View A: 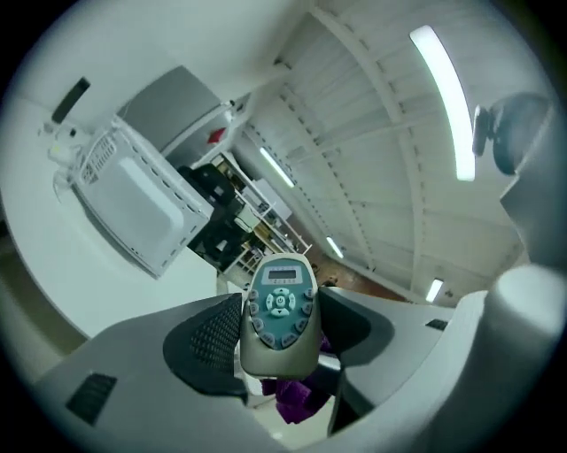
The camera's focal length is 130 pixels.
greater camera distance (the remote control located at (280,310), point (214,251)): Point (214,251).
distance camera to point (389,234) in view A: 2.54 m.
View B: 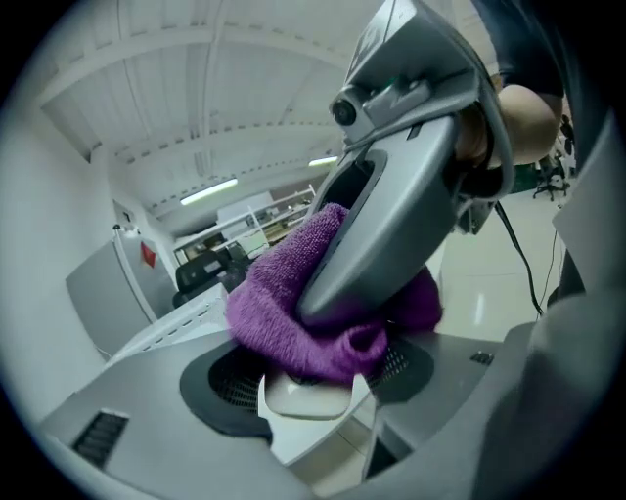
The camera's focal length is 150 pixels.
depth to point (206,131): 1.57 m.
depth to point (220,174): 2.90 m.
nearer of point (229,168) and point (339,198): Point (339,198).
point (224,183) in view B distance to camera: 2.57 m.
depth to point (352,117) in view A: 1.43 m.
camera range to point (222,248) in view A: 1.82 m.
